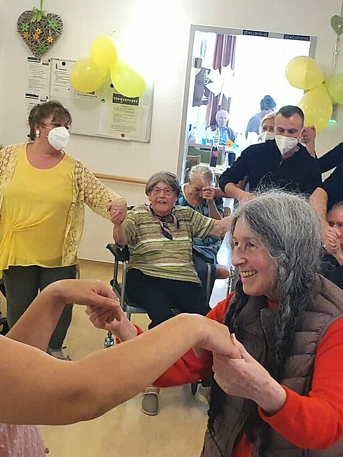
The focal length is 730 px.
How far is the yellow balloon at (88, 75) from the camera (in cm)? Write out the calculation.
Edges: (69, 75), (108, 75)
True span ≈ 29.8 cm
Apparent span = 108 − 69 = 39 px
Depth = focal length × true span ÷ apparent span = 730 × 29.8 ÷ 39 = 557.8 cm
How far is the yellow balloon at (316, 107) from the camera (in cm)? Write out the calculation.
Edges: (320, 84), (320, 131)
True span ≈ 35.6 cm
Apparent span = 131 − 84 = 47 px
Depth = focal length × true span ÷ apparent span = 730 × 35.6 ÷ 47 = 552.9 cm
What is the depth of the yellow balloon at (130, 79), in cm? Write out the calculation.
Edges: (111, 67), (143, 94)
True span ≈ 32.3 cm
Apparent span = √((143 − 111)² + (94 − 67)²) = 42 px
Depth = focal length × true span ÷ apparent span = 730 × 32.3 ÷ 42 = 561.4 cm
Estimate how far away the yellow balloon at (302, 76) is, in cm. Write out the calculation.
Edges: (284, 74), (323, 74)
True span ≈ 29.4 cm
Apparent span = 323 − 284 = 39 px
Depth = focal length × true span ÷ apparent span = 730 × 29.4 ÷ 39 = 550.3 cm
